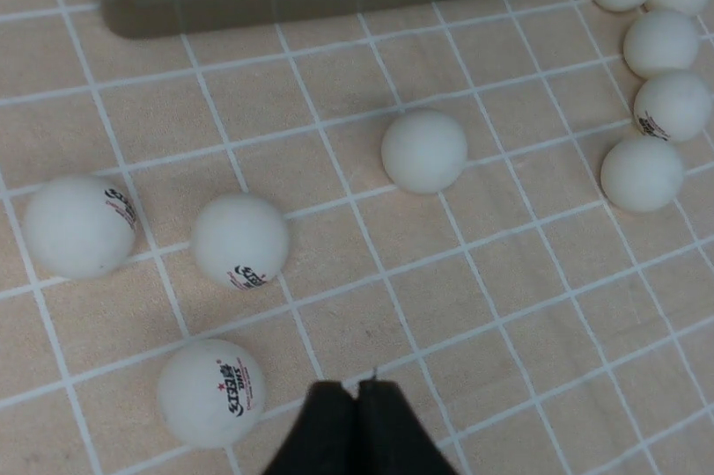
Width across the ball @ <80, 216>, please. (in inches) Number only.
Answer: 1.6
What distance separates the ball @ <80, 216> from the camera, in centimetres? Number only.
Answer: 28.9
